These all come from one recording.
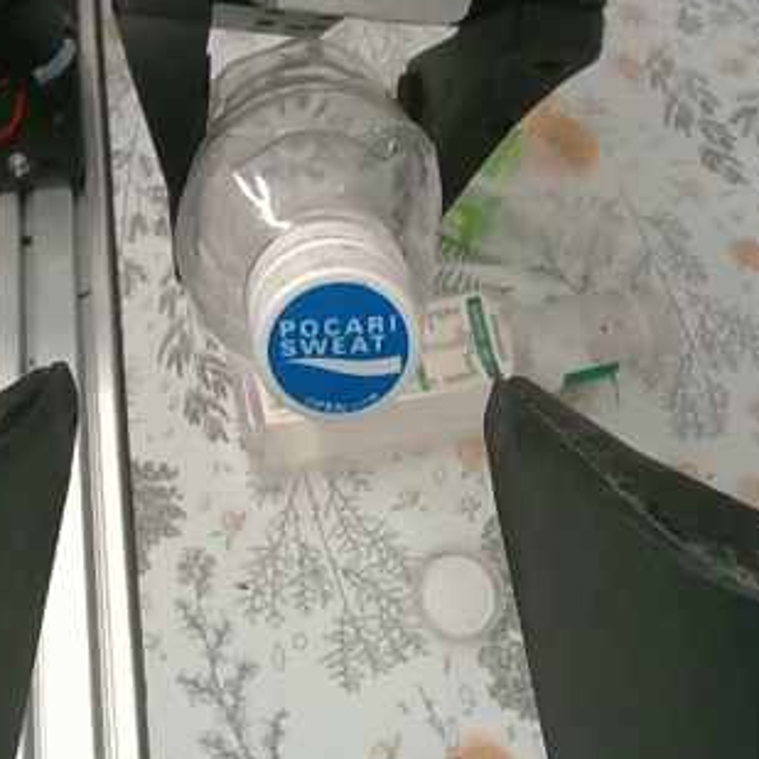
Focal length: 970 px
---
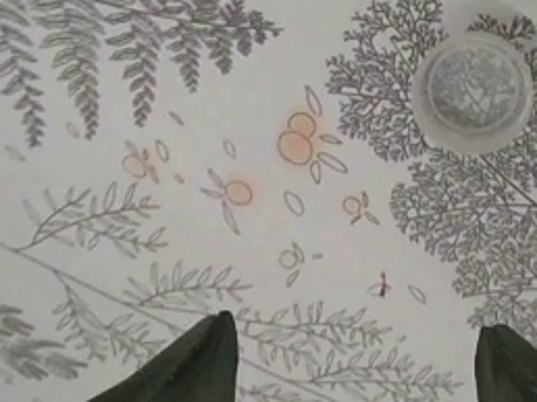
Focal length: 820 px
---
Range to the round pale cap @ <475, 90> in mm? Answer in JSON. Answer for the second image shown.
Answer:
{"result_mm": 231}
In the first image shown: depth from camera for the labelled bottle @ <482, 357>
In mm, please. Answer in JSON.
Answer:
{"result_mm": 429}
